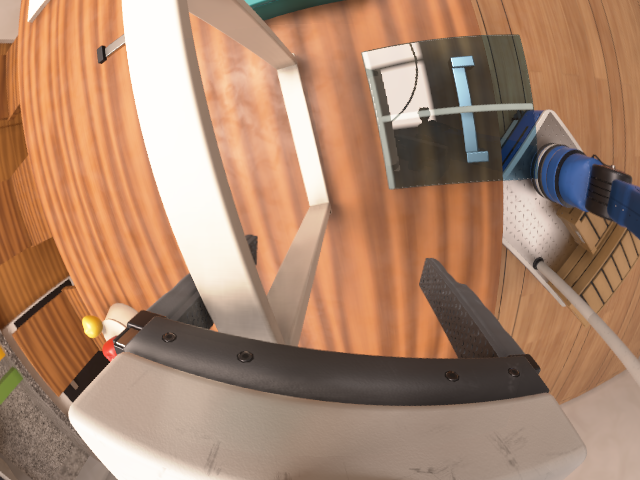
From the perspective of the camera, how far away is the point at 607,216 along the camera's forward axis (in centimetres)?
44.1

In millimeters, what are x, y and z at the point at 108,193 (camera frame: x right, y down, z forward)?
(-411, -90, 421)

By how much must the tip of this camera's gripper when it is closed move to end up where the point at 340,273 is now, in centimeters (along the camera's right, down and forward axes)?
(1.7, 3.6, 22.4)

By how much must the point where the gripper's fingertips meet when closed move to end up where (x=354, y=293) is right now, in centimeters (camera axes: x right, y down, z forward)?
(4.1, 7.1, 23.7)

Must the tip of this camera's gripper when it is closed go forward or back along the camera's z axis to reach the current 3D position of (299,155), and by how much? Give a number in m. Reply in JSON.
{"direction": "forward", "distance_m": 0.149}

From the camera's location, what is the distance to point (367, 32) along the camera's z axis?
0.29 metres

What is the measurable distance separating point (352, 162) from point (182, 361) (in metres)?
0.34

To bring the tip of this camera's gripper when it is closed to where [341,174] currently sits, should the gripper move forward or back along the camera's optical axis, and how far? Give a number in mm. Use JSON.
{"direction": "forward", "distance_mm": 163}

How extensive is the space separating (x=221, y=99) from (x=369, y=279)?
0.35 m

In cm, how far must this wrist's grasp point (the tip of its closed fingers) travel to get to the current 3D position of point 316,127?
21.9

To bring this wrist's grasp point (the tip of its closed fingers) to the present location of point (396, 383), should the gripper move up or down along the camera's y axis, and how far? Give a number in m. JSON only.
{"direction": "down", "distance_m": 0.021}

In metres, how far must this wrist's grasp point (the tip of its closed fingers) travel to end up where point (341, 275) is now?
0.23

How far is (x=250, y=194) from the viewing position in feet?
1.30

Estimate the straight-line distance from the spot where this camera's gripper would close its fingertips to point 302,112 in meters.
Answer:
0.22

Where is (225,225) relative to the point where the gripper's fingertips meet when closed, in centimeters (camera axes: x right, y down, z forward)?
(-5.0, -2.2, -11.1)

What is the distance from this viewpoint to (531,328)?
4.450 ft

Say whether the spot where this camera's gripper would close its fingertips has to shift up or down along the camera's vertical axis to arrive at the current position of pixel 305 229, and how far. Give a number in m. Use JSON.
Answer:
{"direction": "up", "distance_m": 0.027}

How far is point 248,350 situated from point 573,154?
100.2cm

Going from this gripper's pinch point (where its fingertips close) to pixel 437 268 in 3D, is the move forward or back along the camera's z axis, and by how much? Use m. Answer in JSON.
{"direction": "back", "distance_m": 0.026}

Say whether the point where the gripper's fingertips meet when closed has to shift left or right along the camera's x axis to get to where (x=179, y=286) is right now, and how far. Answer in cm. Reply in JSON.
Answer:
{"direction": "left", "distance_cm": 8.2}
